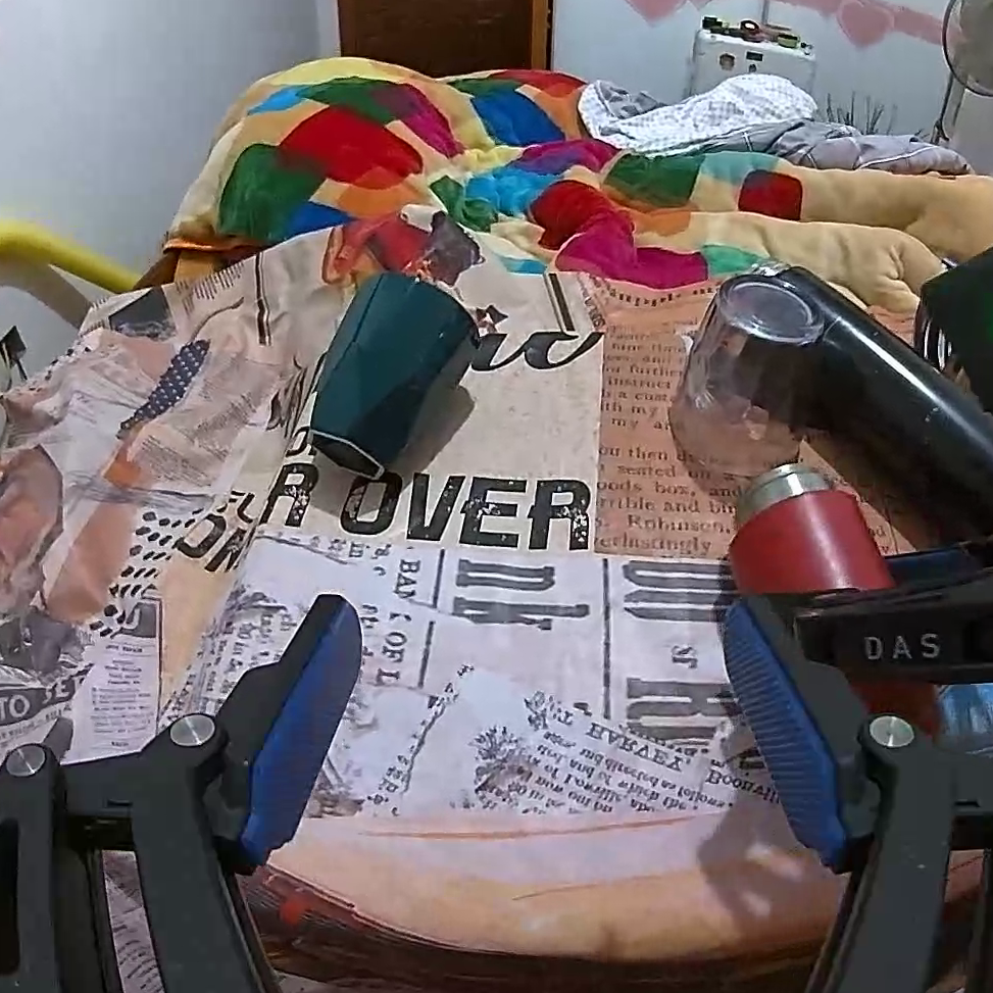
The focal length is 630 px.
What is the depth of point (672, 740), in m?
0.216
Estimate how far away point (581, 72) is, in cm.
184.2
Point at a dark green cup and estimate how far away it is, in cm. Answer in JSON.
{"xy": [389, 384], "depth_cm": 28.2}
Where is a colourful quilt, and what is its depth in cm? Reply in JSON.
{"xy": [502, 165], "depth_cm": 82.6}
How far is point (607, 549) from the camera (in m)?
0.277
